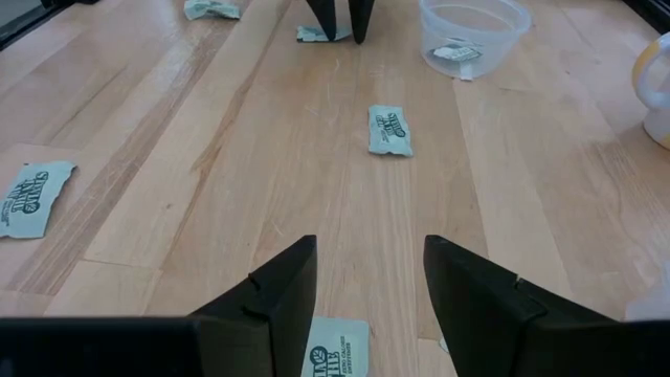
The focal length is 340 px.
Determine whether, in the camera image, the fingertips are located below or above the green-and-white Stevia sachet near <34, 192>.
below

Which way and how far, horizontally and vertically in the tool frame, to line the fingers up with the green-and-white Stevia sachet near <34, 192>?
left 0.202 meters and down 0.020 meters

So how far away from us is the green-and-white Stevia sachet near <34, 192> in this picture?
0.214 meters

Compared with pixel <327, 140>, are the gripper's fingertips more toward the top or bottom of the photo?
bottom

